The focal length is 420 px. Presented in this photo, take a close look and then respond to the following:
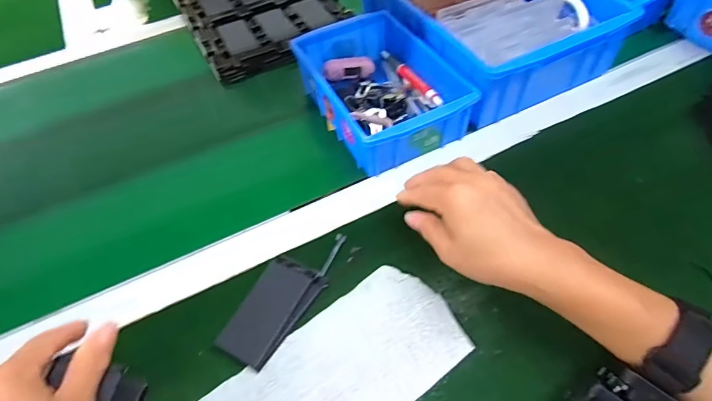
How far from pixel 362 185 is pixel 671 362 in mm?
283

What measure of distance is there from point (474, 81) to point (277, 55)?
0.282 metres

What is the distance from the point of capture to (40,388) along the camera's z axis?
24.8 cm

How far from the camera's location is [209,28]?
0.603 metres

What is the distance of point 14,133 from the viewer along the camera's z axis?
585 millimetres

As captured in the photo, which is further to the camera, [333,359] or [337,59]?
[337,59]

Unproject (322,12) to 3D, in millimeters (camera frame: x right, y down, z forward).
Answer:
(-49, -276, 619)

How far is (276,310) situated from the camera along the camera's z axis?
1.151 ft

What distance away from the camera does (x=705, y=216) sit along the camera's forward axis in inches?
17.34

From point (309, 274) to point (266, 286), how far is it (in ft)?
0.125

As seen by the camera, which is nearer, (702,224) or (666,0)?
(702,224)

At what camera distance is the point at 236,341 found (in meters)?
0.336

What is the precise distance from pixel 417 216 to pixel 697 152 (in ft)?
1.093

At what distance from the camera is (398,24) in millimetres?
508

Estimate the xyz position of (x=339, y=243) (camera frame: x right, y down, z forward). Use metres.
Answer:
(-0.015, 0.039, 0.383)

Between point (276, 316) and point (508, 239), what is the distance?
194mm

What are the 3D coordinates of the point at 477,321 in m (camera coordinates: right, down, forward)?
(0.098, 0.098, 0.340)

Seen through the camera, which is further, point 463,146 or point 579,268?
point 463,146

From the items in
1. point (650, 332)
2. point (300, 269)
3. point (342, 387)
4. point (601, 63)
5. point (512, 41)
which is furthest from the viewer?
point (601, 63)

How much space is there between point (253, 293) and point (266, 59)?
1.134 ft

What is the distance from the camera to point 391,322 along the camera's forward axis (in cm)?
34.4

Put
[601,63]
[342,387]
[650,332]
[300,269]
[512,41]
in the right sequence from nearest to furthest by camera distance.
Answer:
1. [650,332]
2. [342,387]
3. [300,269]
4. [512,41]
5. [601,63]

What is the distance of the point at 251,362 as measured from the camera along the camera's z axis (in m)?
0.328
